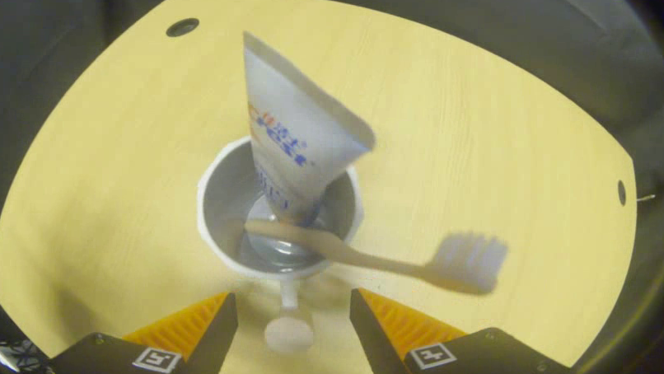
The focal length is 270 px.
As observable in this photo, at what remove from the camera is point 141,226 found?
193 mm

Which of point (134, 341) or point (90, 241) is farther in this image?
point (90, 241)

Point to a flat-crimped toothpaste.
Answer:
[289,130]

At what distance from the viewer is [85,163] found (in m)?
0.200

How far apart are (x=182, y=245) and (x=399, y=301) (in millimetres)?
193

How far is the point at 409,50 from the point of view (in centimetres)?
29.7

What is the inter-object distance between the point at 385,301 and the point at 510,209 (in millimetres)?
204

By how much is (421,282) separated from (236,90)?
0.277m

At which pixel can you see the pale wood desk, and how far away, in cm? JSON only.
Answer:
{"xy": [111, 142], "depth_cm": 21.1}

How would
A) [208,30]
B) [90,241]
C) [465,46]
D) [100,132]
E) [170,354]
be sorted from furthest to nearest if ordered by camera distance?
[465,46], [208,30], [100,132], [90,241], [170,354]

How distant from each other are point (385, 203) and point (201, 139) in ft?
0.599

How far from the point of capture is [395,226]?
22.2cm

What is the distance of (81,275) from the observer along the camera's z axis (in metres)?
0.167

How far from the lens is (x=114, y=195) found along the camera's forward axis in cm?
19.6

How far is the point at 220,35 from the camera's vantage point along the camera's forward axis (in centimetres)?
27.3

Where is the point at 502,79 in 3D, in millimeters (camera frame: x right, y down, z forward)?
(266, -175, 307)

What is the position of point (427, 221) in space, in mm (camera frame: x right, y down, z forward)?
(88, 35, 228)

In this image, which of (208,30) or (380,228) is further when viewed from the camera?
(208,30)

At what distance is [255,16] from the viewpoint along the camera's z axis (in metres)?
0.292

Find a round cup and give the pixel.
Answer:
[218,188]
